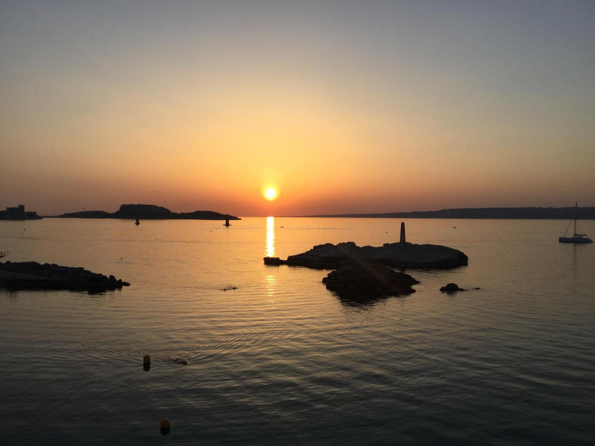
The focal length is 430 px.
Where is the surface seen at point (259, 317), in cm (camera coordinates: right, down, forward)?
(-340, 845, 3791)

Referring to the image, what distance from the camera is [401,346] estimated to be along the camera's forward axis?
28750mm

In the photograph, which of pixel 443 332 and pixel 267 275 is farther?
pixel 267 275

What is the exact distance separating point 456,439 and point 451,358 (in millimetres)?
10189

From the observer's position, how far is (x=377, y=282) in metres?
54.8

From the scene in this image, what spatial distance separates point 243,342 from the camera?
2956 centimetres

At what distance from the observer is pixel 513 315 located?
39406 millimetres

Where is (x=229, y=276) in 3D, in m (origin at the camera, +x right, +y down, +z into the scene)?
(-11.23, 8.77, 70.44)

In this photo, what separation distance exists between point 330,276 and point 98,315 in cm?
3084

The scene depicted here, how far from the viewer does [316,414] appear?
1822 centimetres

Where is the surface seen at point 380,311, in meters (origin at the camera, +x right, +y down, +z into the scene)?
(8.11, 8.63, 41.59)

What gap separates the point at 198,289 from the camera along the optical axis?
54.8 meters

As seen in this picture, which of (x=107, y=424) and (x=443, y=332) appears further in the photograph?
(x=443, y=332)

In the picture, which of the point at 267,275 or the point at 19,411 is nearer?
the point at 19,411

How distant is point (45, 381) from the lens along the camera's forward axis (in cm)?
2175

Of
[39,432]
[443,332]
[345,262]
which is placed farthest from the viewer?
[345,262]

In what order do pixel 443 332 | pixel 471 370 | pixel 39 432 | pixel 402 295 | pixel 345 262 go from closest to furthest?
pixel 39 432 → pixel 471 370 → pixel 443 332 → pixel 402 295 → pixel 345 262

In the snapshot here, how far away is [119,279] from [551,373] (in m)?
55.0

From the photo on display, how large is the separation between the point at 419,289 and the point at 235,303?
24676mm

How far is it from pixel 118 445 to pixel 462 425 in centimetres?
1343

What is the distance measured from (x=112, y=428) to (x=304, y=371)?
10108 mm

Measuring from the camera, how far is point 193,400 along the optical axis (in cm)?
1962

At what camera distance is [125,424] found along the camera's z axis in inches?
679
